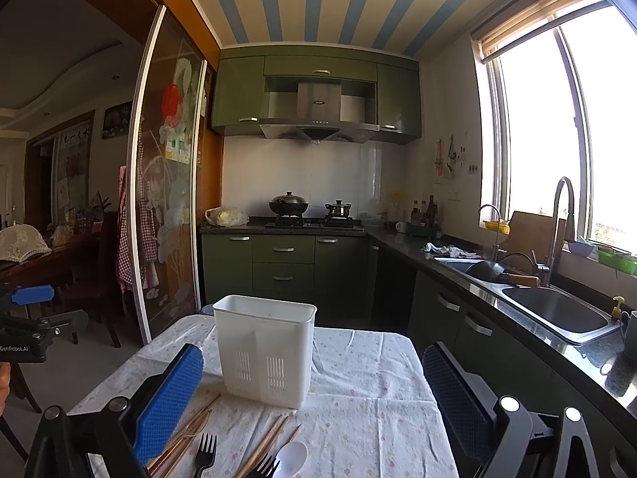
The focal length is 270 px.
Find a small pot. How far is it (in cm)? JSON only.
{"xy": [288, 203], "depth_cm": 210.0}
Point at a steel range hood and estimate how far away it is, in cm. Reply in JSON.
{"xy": [317, 122], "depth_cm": 188.0}
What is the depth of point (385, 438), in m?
0.325
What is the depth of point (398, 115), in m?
1.926
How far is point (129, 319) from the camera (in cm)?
204.9
